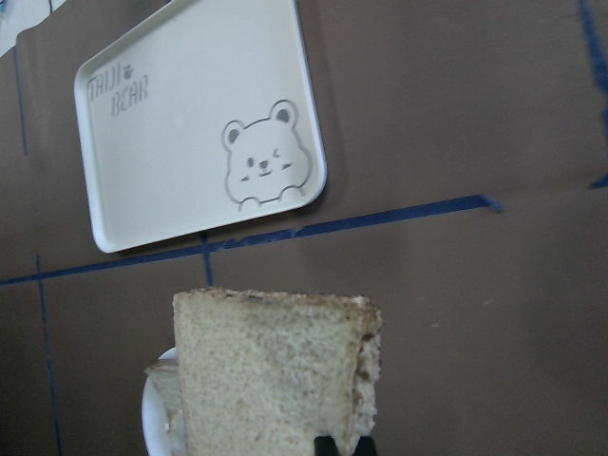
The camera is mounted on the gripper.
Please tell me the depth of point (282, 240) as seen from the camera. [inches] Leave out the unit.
17.4
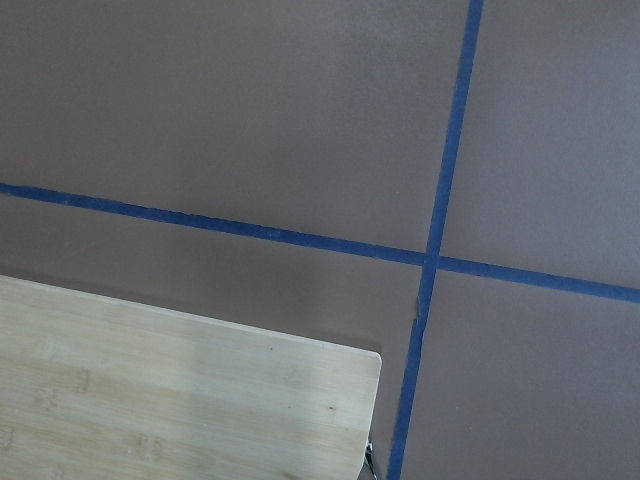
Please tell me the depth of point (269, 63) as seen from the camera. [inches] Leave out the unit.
14.0
